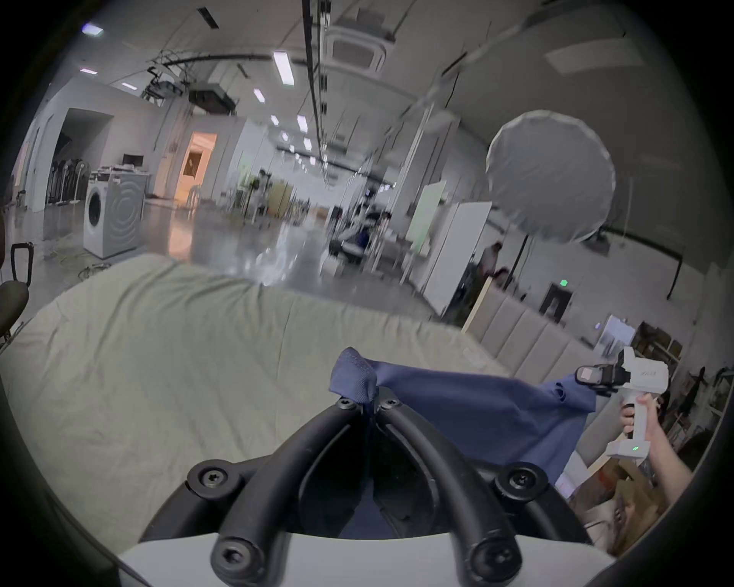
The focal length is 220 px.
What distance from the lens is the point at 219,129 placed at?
4.328m

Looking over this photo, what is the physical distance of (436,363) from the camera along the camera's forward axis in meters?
0.853

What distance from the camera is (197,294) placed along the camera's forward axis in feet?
1.996

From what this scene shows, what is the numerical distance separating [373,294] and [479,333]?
2004 millimetres

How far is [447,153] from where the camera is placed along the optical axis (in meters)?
5.267

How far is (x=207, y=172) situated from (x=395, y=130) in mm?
6230

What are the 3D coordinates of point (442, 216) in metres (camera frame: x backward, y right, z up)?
(-3.921, 1.468, 1.513)

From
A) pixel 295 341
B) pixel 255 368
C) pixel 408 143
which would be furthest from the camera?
pixel 408 143

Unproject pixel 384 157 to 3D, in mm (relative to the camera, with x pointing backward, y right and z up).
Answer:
(-6705, 579, 4824)

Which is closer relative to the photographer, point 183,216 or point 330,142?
point 183,216

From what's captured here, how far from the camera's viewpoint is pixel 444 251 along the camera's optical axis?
347.2 centimetres

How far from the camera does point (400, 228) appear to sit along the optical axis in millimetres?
5841

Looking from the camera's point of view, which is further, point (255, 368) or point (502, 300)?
point (502, 300)

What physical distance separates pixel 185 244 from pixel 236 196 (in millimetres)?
4205

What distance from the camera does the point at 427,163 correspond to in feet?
17.634

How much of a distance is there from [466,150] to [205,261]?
24.630 ft

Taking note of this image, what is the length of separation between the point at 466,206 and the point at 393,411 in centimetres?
376.7

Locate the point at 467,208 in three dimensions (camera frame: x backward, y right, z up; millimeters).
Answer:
(-3086, 1605, 1384)

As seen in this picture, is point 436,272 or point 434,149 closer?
point 436,272

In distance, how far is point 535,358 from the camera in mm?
811

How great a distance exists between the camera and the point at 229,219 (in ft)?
14.122

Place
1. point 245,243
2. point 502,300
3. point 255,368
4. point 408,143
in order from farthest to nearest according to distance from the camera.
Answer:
point 408,143, point 245,243, point 502,300, point 255,368

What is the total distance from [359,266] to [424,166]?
368.1cm
